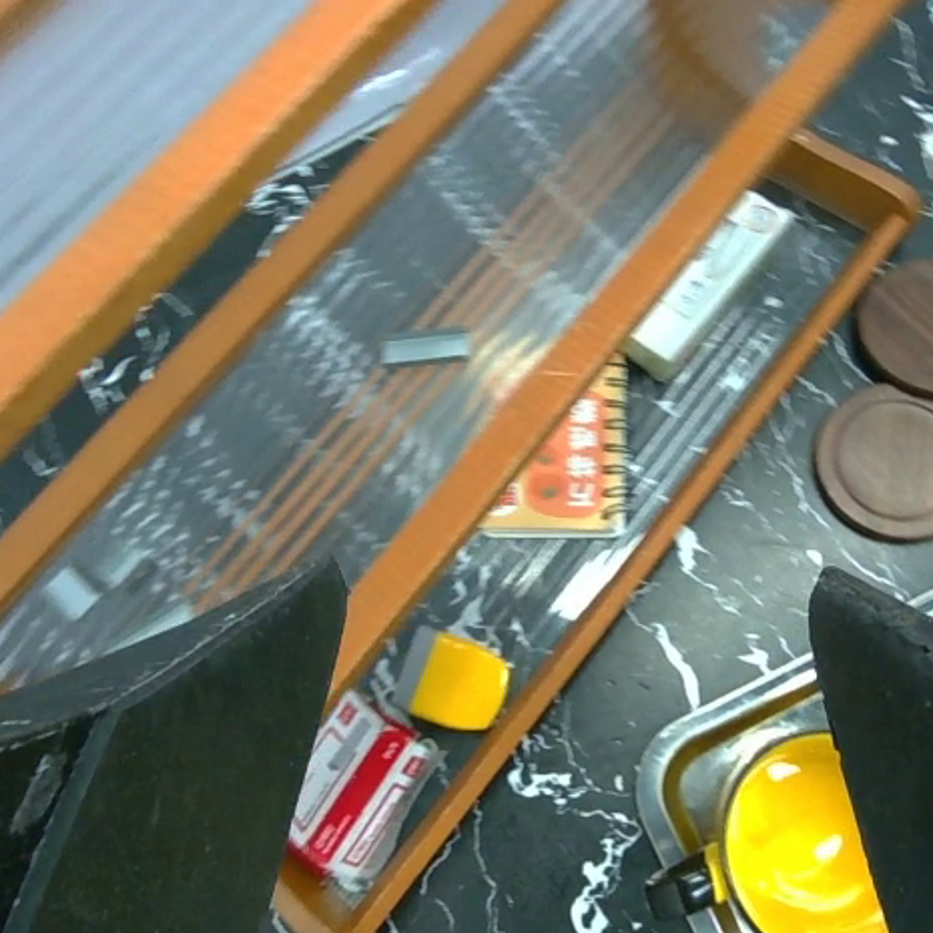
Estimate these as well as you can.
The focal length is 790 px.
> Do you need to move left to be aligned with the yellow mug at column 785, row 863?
No.
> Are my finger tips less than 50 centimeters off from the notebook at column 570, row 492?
Yes.
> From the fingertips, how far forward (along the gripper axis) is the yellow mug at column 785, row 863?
2.0 centimeters.
